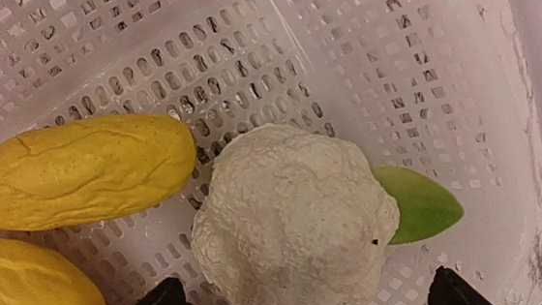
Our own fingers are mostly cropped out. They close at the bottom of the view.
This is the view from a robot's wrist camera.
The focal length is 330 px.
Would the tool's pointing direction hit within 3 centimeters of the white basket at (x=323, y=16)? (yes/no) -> No
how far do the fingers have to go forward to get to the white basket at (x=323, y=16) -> 5.3 inches
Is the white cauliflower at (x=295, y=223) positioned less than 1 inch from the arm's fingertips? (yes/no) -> No
